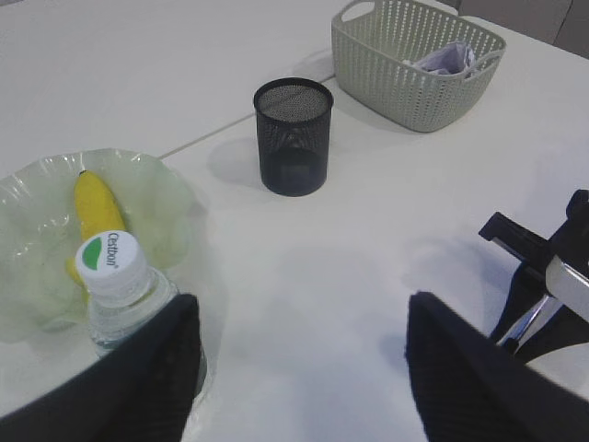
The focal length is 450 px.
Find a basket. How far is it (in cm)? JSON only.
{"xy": [383, 34], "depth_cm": 70.7}
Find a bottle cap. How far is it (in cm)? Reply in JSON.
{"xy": [111, 262], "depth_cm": 22.9}
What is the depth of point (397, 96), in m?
0.579
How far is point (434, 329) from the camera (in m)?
0.098
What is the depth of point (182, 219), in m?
0.427
